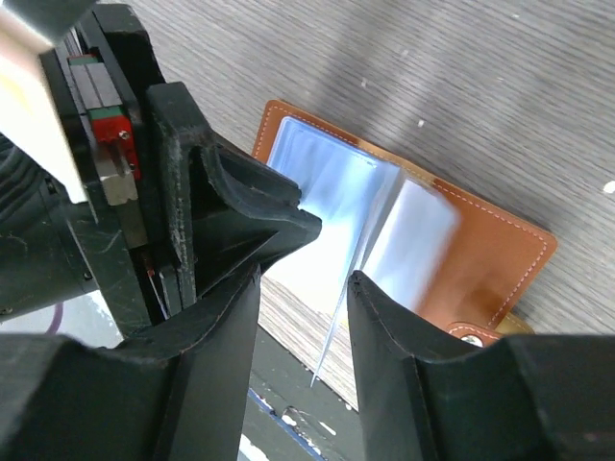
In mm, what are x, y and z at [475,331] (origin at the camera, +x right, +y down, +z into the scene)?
(78, 48, 176)

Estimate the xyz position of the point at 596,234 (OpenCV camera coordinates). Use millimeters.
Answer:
(119, 2, 154)

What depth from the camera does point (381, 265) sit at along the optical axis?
0.665 feet

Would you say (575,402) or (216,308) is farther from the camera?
(216,308)

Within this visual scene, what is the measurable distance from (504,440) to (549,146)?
5.93 inches

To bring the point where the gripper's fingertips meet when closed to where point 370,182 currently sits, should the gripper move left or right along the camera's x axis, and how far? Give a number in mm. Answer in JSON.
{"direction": "right", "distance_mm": 34}

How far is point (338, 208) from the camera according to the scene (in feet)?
0.67

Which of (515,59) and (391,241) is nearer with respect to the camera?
(515,59)

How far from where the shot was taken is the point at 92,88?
0.09m

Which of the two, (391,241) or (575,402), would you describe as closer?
(575,402)

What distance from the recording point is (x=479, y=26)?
0.15 metres

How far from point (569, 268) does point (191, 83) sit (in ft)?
0.75

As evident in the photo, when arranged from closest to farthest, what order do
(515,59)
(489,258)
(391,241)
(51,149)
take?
(51,149) → (515,59) → (489,258) → (391,241)

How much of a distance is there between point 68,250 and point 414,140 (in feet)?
0.48

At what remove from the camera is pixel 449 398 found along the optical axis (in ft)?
0.17

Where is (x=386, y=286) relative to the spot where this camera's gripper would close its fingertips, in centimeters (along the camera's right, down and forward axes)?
(4.5, 1.3, 5.7)

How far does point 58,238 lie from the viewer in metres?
0.10

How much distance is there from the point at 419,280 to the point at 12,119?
17.7cm

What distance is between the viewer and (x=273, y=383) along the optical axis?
0.28 metres

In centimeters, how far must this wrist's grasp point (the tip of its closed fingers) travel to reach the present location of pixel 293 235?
3.3

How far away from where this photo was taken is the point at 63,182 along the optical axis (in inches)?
3.28

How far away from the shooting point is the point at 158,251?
0.12 meters

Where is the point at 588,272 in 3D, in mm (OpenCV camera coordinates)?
(119, 18, 159)

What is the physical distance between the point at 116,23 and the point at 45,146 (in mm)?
49

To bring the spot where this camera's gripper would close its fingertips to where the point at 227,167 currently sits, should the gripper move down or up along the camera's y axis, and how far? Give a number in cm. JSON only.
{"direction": "up", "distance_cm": 4.4}

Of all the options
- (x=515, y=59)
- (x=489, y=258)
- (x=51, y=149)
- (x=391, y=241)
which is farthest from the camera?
(x=391, y=241)

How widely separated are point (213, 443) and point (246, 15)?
0.20 metres
